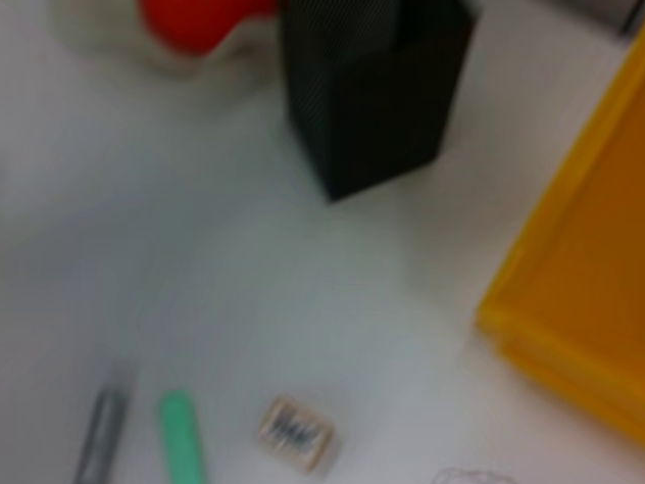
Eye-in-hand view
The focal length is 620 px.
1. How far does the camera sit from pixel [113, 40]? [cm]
43.3 centimeters
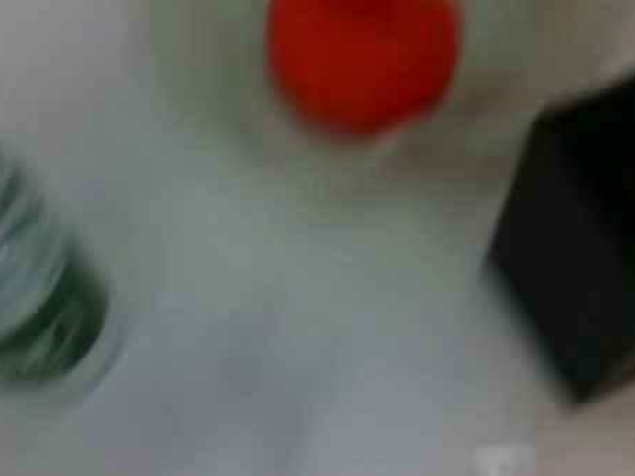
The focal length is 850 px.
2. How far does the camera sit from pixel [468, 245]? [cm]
38.2 centimeters
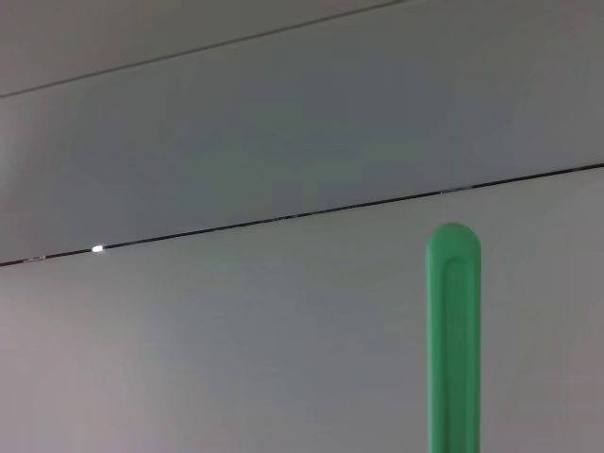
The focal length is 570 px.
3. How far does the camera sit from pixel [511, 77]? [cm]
57.4 centimeters
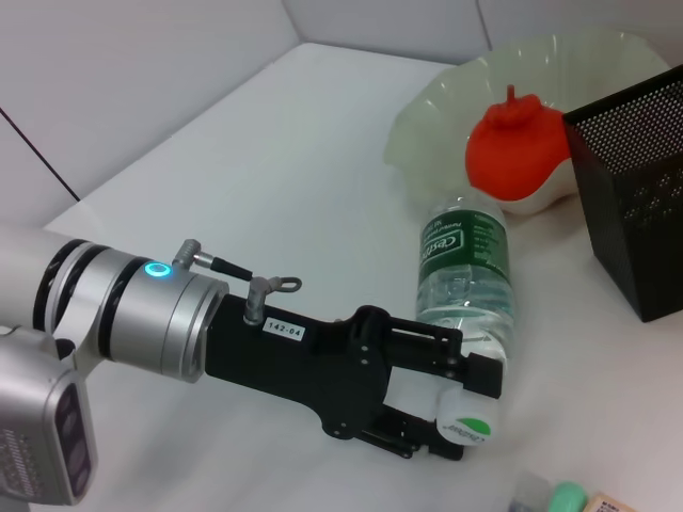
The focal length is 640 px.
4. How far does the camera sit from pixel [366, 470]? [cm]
38.9 centimeters
